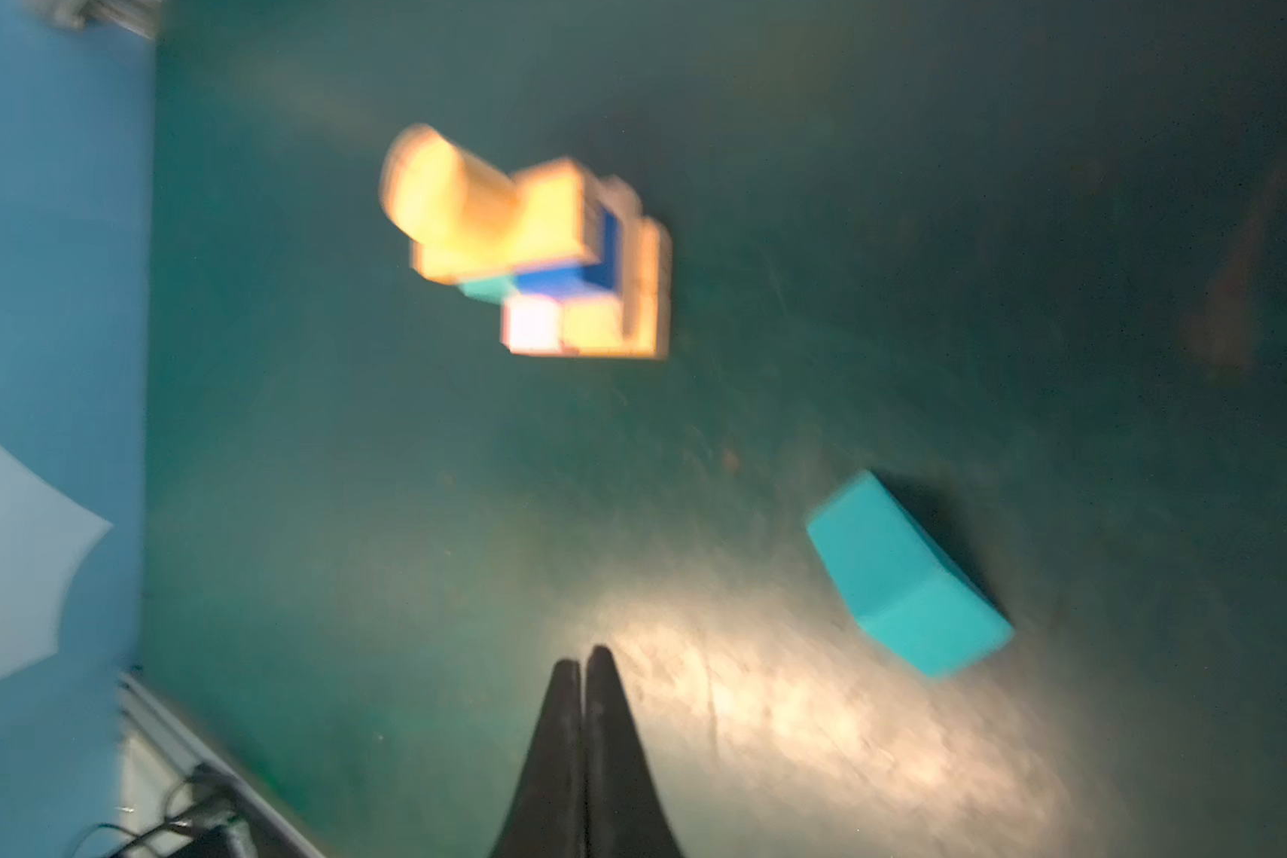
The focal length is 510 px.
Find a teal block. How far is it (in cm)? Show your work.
Pixel: (913, 601)
Edge pixels: (859, 623), (941, 550)
Size in pixels = sqrt((941 - 859)**2 + (623 - 550)**2) = 110 px
True size ~ 3.1 cm
Distance = focal length * true size / size in pixels = 510 * 3.1 / 110 = 14.4 cm
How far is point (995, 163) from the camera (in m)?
0.162
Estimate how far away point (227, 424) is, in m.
0.457
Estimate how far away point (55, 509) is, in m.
0.534
